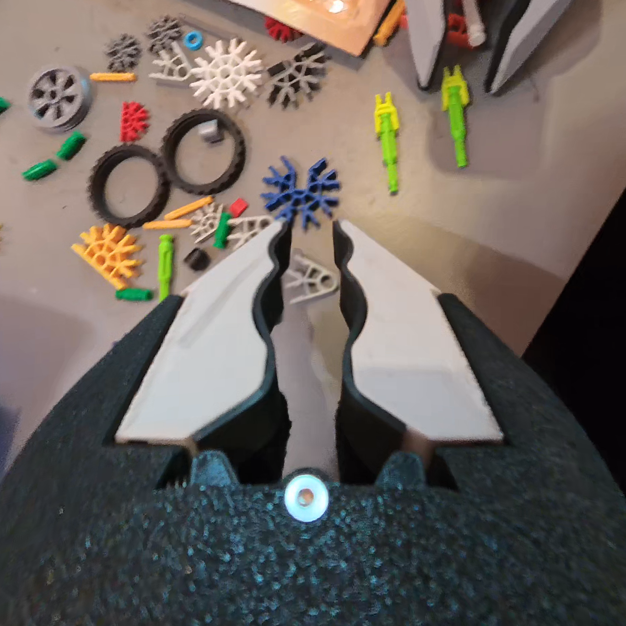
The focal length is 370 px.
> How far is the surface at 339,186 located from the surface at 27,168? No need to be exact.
0.18 meters
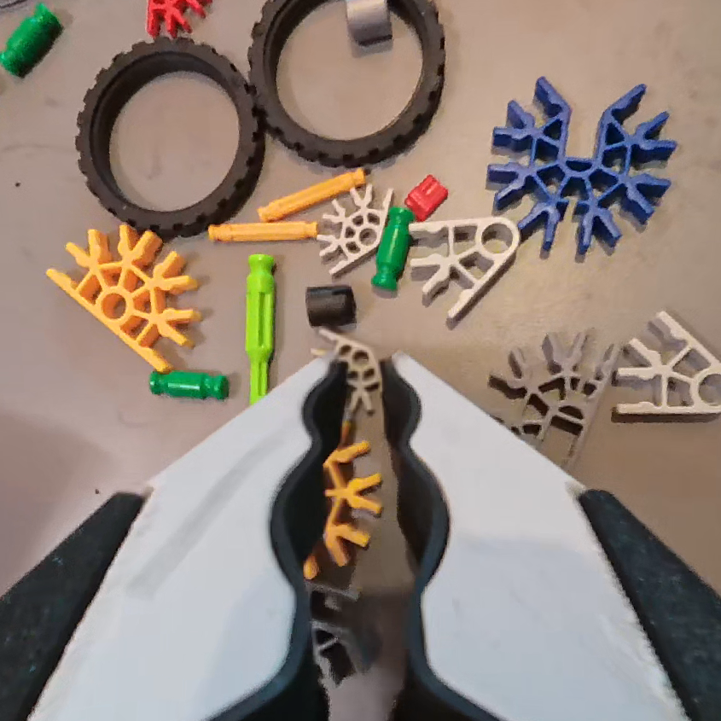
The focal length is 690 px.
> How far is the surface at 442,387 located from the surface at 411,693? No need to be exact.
0.06 meters
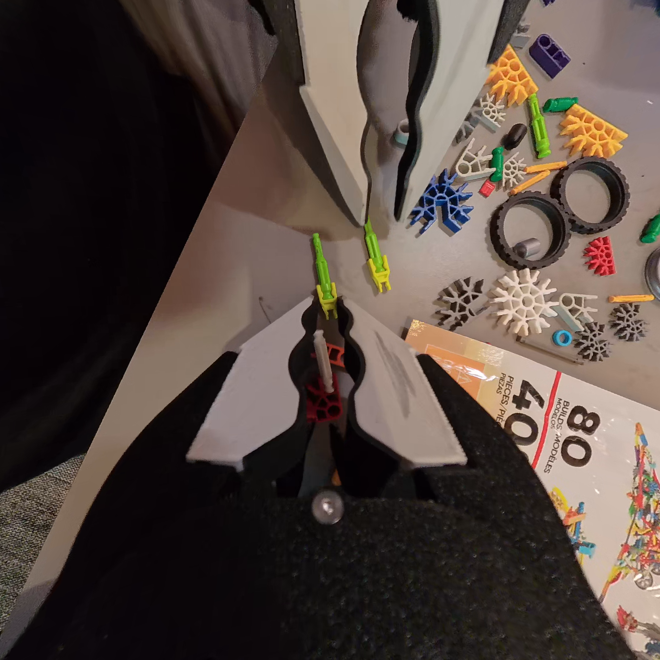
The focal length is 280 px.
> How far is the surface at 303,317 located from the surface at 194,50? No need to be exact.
0.29 meters
